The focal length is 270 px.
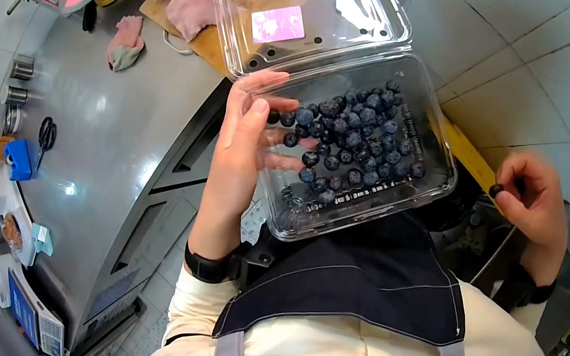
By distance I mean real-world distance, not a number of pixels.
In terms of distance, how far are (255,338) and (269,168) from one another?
157mm

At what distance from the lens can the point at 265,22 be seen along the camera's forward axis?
23.1 cm

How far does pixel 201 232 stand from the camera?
251mm

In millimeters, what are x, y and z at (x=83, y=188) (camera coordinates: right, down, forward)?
(-552, 28, 581)

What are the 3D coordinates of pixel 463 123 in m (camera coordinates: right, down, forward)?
(0.548, -0.170, 0.691)

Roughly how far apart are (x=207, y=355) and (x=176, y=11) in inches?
22.64

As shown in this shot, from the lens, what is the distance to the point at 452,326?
0.15 m

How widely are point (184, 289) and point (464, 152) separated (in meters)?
0.59

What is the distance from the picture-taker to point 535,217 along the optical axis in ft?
0.55

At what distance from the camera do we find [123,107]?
21.11 inches

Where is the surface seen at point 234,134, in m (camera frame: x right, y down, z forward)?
(-0.040, -0.034, 0.208)

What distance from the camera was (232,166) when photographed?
20.7 centimetres

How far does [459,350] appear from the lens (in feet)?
0.45

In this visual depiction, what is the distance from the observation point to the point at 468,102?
0.58 m

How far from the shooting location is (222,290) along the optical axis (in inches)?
11.60
